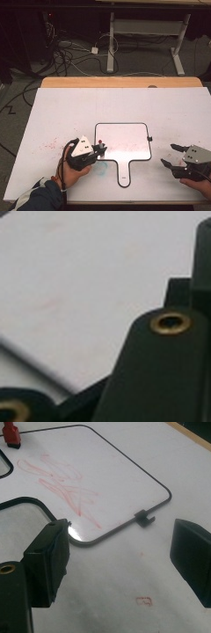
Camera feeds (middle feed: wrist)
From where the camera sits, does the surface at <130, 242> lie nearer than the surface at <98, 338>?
no
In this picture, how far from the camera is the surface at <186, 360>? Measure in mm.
67 mm
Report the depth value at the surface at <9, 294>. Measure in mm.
184 mm
